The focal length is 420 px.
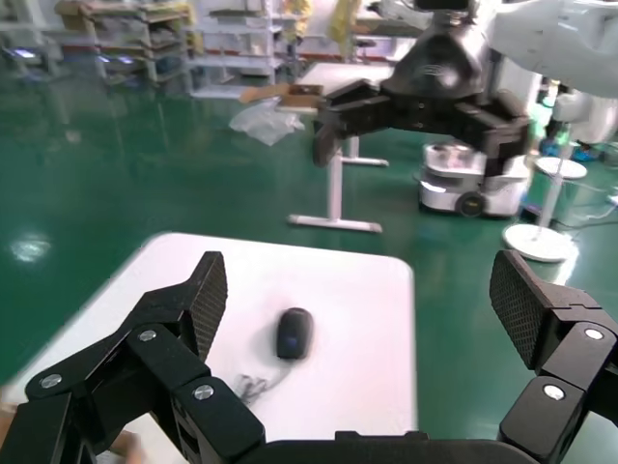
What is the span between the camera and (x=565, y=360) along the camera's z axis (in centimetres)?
9.2

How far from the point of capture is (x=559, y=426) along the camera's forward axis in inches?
2.88

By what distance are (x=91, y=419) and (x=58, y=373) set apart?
1.3 cm

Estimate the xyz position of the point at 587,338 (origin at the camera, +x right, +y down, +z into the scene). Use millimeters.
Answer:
(68, 26, 98)

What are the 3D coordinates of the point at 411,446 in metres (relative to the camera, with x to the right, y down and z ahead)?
(0.017, 0.036, 0.068)

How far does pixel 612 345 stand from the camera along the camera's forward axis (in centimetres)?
9.5

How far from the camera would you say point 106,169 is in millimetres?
2296

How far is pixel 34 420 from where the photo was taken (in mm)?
83

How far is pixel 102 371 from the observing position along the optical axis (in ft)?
0.331

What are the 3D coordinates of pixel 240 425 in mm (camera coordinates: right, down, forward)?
(-13, 36, 78)

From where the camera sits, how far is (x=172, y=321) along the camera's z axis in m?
0.116

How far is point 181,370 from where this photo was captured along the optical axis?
0.309ft

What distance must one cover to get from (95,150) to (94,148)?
0.083 ft

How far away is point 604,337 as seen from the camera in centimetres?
9.8

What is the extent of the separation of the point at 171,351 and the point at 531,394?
8.0 centimetres
